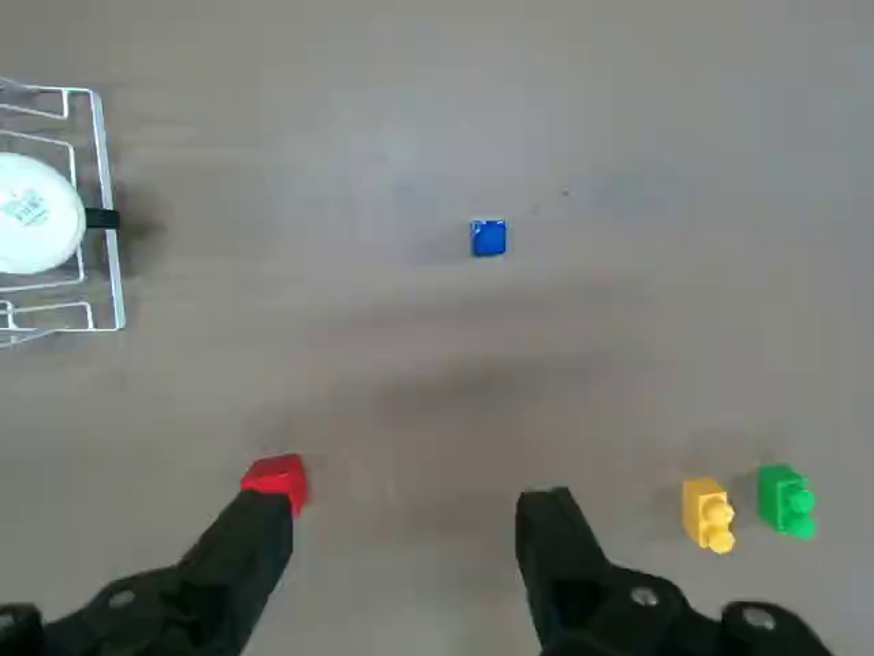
The true width of the blue cube @ 488,237 is 1.4 inches.
The red cube @ 277,479 sits 20.5 inches from the camera.
The camera is separated from the blue cube @ 488,237 by 19.5 inches.
